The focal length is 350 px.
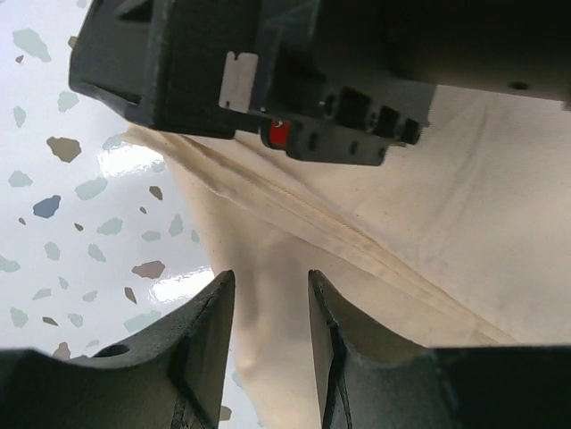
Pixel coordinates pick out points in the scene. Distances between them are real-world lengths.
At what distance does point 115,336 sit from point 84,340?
21 mm

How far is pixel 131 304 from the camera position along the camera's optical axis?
22.6cm

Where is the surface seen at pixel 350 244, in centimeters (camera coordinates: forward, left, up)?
(18.3, -3.1, -1.4)

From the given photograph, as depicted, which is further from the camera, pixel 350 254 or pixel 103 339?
pixel 103 339

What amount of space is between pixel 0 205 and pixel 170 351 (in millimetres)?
212

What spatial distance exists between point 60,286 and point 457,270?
0.241 meters

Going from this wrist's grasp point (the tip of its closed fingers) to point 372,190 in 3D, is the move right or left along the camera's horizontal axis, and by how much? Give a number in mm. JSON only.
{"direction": "right", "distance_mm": 51}

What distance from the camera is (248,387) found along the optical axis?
207 millimetres

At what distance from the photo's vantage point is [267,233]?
18.1cm

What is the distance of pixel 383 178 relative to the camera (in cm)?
18.2

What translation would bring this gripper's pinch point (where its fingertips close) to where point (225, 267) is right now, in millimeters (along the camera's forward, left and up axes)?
(33, 26, -2)

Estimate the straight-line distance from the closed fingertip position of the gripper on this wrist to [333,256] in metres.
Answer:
0.048

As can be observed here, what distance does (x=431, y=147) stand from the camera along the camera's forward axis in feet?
0.579

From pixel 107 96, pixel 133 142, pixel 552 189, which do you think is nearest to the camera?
pixel 107 96

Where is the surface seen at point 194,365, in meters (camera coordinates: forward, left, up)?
(0.078, 0.022, -0.033)

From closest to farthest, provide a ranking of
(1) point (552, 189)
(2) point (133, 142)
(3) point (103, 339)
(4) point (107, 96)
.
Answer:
1. (4) point (107, 96)
2. (1) point (552, 189)
3. (2) point (133, 142)
4. (3) point (103, 339)

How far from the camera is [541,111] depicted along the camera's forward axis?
0.529 feet

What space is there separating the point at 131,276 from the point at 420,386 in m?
0.220

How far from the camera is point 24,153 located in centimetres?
20.5

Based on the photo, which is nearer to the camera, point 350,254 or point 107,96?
point 107,96

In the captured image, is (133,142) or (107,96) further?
(133,142)

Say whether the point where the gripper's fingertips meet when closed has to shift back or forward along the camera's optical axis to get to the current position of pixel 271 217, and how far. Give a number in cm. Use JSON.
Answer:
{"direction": "forward", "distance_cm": 2.9}

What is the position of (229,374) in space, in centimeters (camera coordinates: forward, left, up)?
(23.6, 4.2, -10.7)

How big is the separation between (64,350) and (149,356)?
21.7cm

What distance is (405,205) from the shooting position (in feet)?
0.602

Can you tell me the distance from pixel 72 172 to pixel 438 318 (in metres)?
0.226

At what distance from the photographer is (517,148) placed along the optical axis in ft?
0.540
